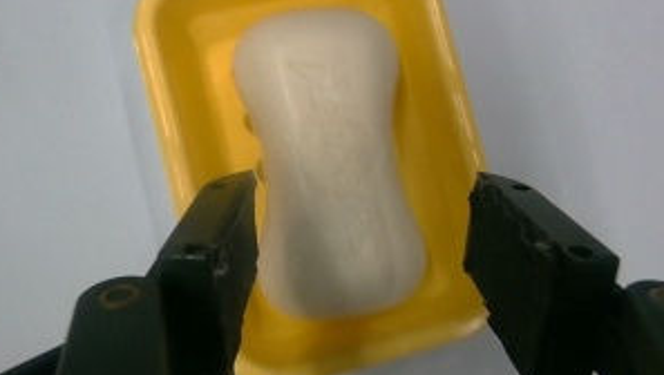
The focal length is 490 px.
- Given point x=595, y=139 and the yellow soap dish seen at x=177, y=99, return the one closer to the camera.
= yellow soap dish seen at x=177, y=99
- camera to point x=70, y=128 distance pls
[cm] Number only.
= 16.5
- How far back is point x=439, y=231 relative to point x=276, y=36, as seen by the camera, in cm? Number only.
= 3.0
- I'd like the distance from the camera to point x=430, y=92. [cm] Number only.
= 15.6
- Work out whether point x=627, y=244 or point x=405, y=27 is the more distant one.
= point x=627, y=244
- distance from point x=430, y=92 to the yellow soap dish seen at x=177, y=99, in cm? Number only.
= 7.8
